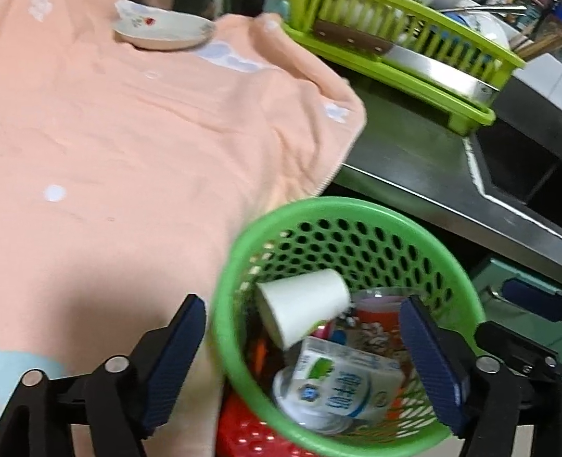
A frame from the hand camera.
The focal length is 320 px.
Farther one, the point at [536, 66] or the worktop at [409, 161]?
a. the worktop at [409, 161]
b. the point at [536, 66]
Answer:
b. the point at [536, 66]
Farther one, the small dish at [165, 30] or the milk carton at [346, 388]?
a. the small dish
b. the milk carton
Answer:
a. the small dish
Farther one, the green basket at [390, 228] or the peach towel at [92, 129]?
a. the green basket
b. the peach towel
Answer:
a. the green basket
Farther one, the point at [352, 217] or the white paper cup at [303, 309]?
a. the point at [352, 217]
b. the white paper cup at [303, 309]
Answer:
a. the point at [352, 217]
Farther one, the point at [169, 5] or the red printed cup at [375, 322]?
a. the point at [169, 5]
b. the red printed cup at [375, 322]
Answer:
a. the point at [169, 5]
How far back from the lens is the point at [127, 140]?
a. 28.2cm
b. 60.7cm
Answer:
a. 28.2cm
